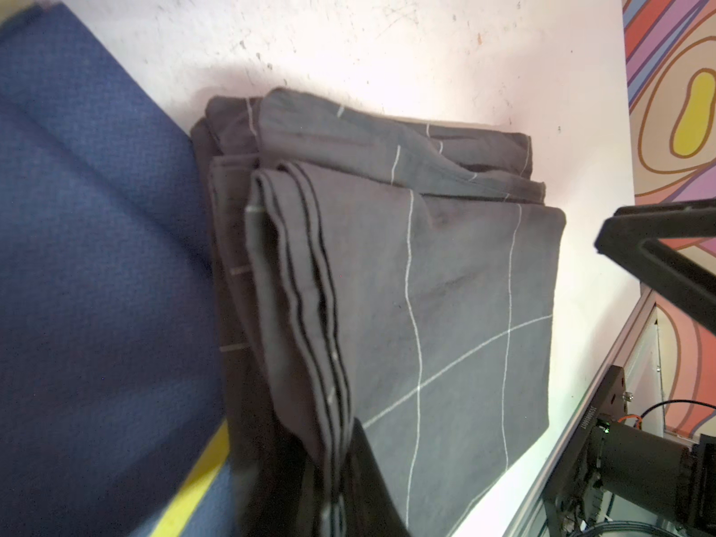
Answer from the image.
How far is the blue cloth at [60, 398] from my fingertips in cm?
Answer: 7.5 cm
